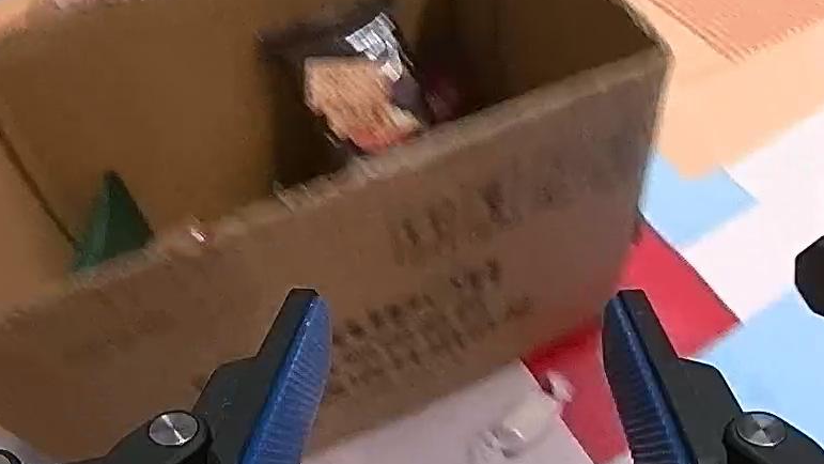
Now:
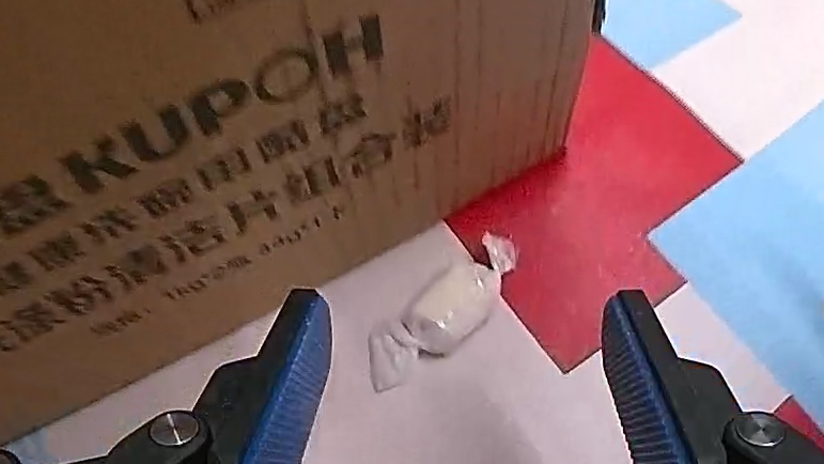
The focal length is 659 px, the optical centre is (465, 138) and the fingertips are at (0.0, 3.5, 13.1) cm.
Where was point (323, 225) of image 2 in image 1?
[444, 364]
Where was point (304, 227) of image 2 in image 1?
[433, 366]
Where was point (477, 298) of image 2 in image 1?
[543, 417]
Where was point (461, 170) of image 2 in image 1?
[537, 331]
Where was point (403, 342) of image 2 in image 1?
[491, 444]
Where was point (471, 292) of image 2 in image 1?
[539, 412]
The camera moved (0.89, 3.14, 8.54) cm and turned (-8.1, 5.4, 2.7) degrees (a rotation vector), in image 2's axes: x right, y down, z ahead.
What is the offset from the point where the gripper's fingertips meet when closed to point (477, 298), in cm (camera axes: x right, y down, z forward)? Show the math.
Same point in image 1: (543, 417)
Lens distortion: too large to triangulate
Depth: about 17.7 cm
Right of the camera = (x - centre x) * depth / focal length = (477 - 465) * 17.7 / 659 = 0.3 cm
Down from the camera = (y - centre y) * depth / focal length = (298 - 138) * 17.7 / 659 = 4.3 cm
Offset = (right, down, depth) - fingertips = (0.3, 4.3, 17.7) - (0.0, 3.5, 13.1) = (0.3, 0.8, 4.6) cm
Would closing now pinch that exact spot? no
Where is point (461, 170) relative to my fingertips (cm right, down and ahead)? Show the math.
Same point in image 1: (537, 331)
Lens distortion: too large to triangulate
Depth: about 18.1 cm
Right of the camera = (x - centre x) * depth / focal length = (461 - 465) * 18.1 / 659 = -0.1 cm
Down from the camera = (y - centre y) * depth / focal length = (170 - 138) * 18.1 / 659 = 0.9 cm
Offset = (right, down, depth) - fingertips = (-0.1, 0.9, 18.1) - (0.0, 3.5, 13.1) = (-0.1, -2.6, 5.0) cm
Would closing now pinch that exact spot? no
